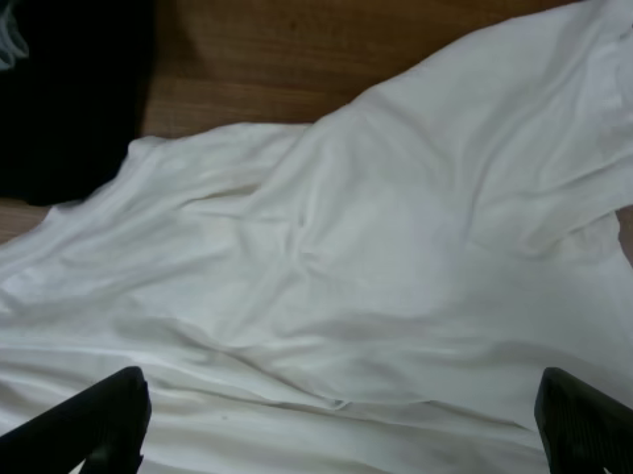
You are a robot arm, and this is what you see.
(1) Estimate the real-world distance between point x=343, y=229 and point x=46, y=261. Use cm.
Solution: The Euclidean distance from point x=343, y=229 to point x=46, y=261 measures 16.5 centimetres.
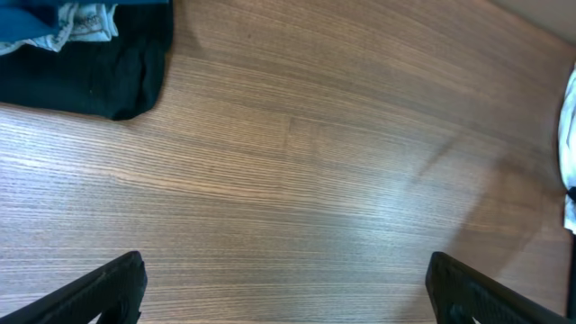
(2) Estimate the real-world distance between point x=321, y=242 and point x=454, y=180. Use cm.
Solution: The Euclidean distance from point x=321, y=242 to point x=454, y=180 measures 23.0 centimetres.
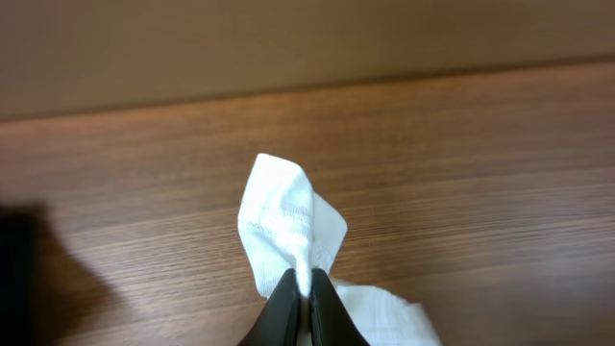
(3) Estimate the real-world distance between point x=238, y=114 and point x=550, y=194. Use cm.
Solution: The Euclidean distance from point x=238, y=114 to point x=550, y=194 measures 26.6 centimetres.
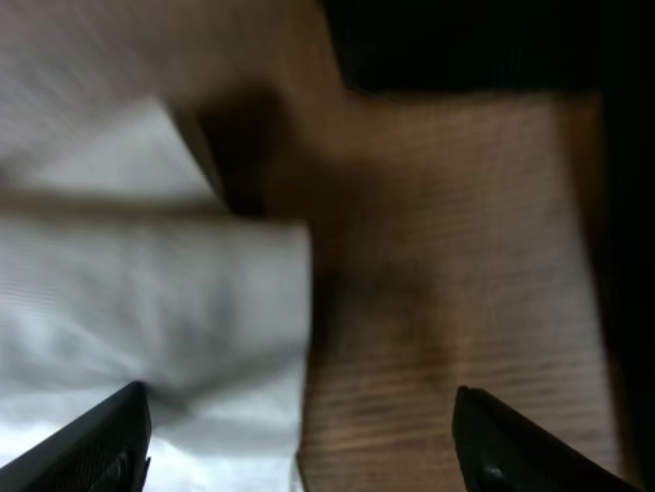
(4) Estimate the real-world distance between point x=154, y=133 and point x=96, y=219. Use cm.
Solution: The Euclidean distance from point x=154, y=133 to point x=96, y=219 measures 2.4 centimetres.
